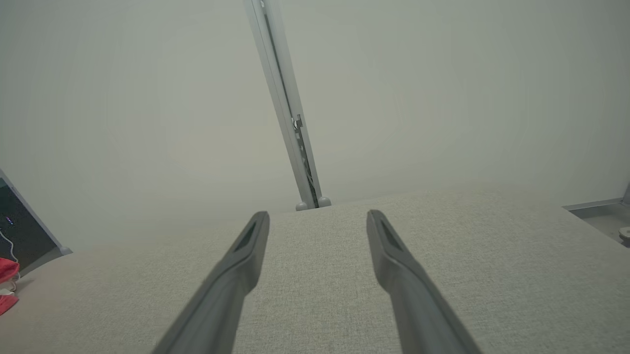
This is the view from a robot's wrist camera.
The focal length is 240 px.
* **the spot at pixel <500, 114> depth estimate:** 61.4 cm
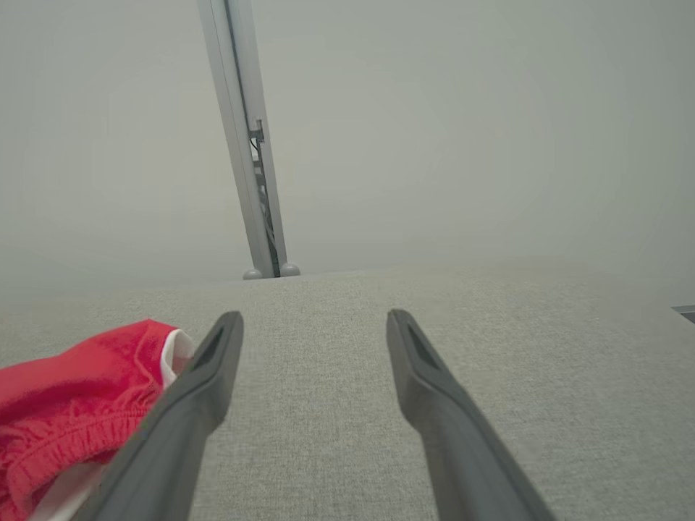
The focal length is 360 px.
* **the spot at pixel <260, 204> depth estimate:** 64.9 cm
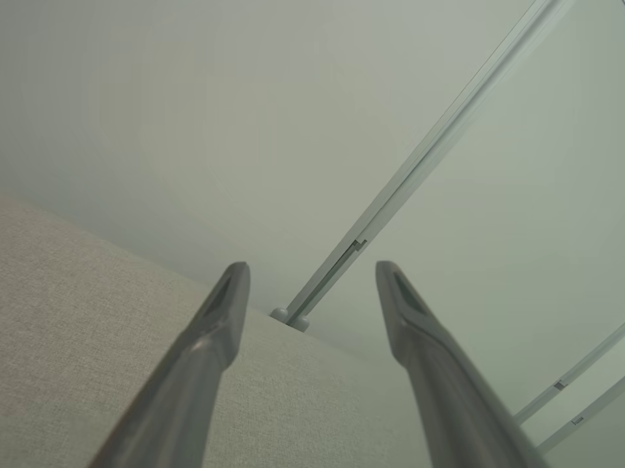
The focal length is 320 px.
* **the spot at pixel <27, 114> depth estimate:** 55.4 cm
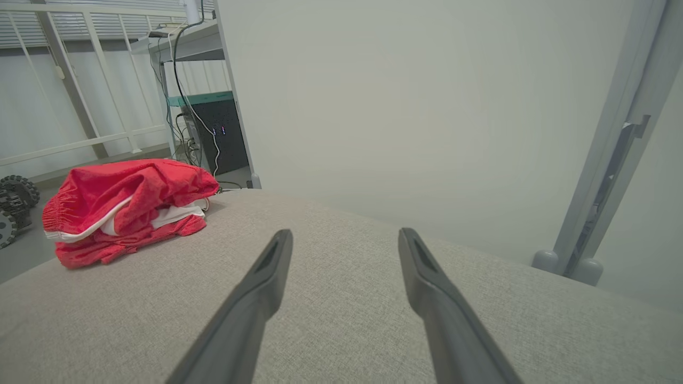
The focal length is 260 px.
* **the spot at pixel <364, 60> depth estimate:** 59.2 cm
